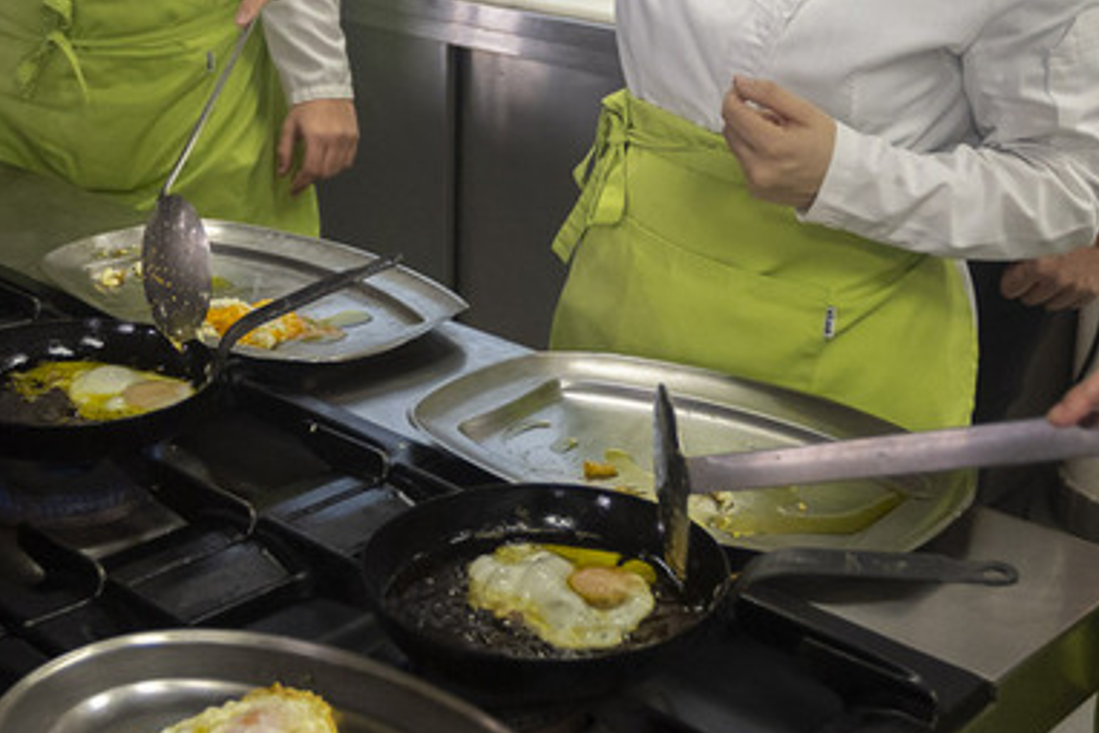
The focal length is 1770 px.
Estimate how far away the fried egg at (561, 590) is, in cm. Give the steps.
Endpoints: (466, 588), (656, 610)
Real span ≈ 11.8 cm
Span in pixels = √((656 − 466)² + (610 − 588)²) = 191 px
Distance = focal length × real span ÷ span in pixels = 1770 × 11.8 ÷ 191 = 109.4 cm
